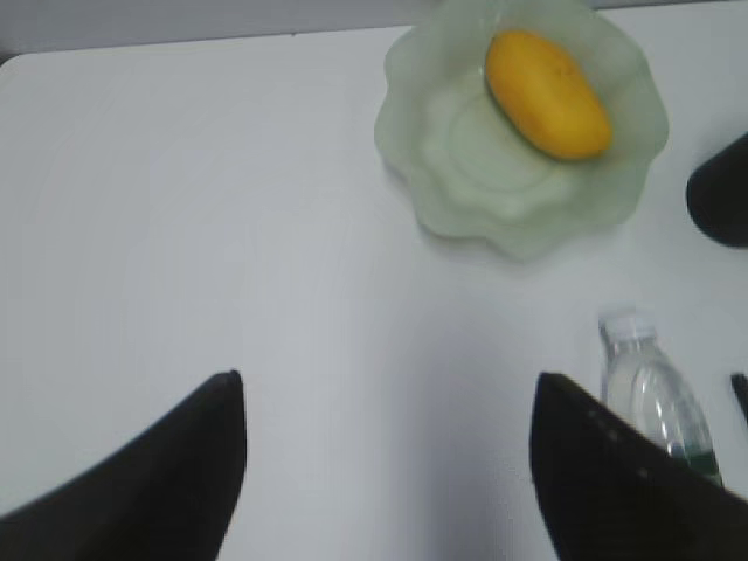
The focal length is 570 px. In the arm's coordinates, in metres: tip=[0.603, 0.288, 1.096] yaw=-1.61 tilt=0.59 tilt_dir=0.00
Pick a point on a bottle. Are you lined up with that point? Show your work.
Bottle: at (648, 392)
Going straight down, the gripper lands at: (391, 402)
Error right in the image ~ 0.169 m
Error up in the image ~ 0.009 m
Image right, in the arm's axes = (cos(yaw), sin(yaw)) = (cos(-1.61), sin(-1.61)) = (-0.039, -0.999)
Image up, in the arm's axes = (-sin(yaw), cos(yaw)) = (0.999, -0.039)
Move = error right * image right + error up * image up = 0.169 * (-0.039, -0.999) + 0.009 * (0.999, -0.039) = (0.002, -0.169) m
New position = tip + move = (0.603, 0.288) + (0.002, -0.169) = (0.605, 0.119) m
Distance to move = sqrt(0.002**2 + (-0.169)**2) = 0.169 m
Lined up (within 0.02 m)? 0.169 >= 0.02, so no
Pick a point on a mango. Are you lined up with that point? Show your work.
Mango: at (541, 88)
Going straight down, the gripper lands at: (391, 402)
Error right in the image ~ 0.110 m
Error up in the image ~ 0.225 m
Image right, in the arm's axes = (cos(yaw), sin(yaw)) = (cos(-1.61), sin(-1.61)) = (-0.039, -0.999)
Image up, in the arm's axes = (-sin(yaw), cos(yaw)) = (0.999, -0.039)
Move = error right * image right + error up * image up = 0.110 * (-0.039, -0.999) + 0.225 * (0.999, -0.039) = (0.220, -0.119) m
New position = tip + move = (0.603, 0.288) + (0.220, -0.119) = (0.823, 0.169) m
Distance to move = sqrt(0.220**2 + (-0.119)**2) = 0.250 m
Lined up (within 0.02 m)? 0.250 >= 0.02, so no
